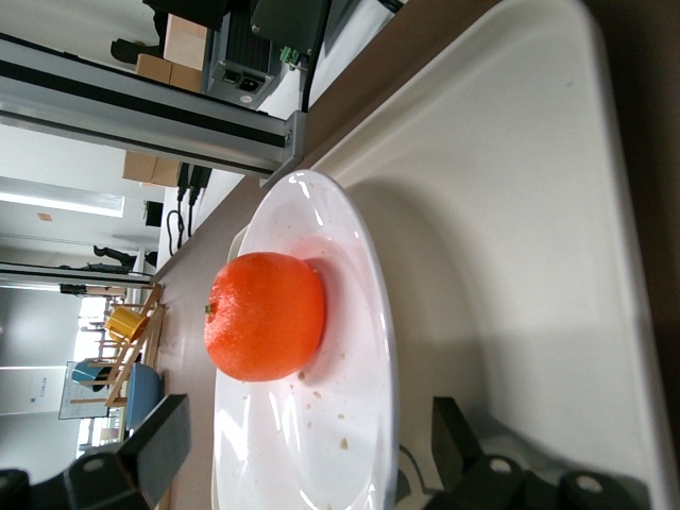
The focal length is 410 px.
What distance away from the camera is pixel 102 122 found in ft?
0.873

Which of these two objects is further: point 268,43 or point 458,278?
point 268,43

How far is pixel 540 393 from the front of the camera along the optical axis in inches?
4.73

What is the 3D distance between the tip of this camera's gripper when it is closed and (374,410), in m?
0.031

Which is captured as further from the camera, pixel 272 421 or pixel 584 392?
pixel 272 421

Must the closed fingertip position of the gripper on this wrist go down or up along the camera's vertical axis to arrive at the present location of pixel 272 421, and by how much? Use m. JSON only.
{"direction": "down", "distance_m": 0.049}

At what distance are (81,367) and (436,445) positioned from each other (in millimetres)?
1165

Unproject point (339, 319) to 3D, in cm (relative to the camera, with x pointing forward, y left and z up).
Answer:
(21.4, 0.2, -3.2)

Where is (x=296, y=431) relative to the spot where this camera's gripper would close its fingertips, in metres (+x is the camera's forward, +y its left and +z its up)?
(0.080, 0.016, -0.045)

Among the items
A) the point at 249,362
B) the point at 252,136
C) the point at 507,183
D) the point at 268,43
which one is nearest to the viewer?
the point at 507,183

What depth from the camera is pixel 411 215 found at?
0.184m

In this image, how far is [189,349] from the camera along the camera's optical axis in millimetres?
616

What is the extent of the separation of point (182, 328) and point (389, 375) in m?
0.638

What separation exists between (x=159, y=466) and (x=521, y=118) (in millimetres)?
161

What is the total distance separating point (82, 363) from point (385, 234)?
113.8cm

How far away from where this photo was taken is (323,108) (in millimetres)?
294

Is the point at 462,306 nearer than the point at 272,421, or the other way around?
the point at 462,306

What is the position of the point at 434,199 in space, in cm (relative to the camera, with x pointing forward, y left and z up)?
(17.2, -3.8, 2.4)

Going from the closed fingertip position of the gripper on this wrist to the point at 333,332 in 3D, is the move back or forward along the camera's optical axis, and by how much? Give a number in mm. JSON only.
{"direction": "forward", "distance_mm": 54}

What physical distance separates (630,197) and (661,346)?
39mm

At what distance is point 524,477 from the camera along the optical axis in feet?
0.330

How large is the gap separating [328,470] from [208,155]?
0.762ft

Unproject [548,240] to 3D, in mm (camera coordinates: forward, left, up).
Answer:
(125, -63, 5)

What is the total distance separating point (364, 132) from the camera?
21.3 centimetres

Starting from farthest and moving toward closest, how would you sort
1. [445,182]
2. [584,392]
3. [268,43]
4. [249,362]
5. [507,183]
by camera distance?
[268,43]
[249,362]
[445,182]
[507,183]
[584,392]

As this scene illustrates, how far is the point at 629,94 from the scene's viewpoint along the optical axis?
111 mm

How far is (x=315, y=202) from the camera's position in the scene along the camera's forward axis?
0.702ft
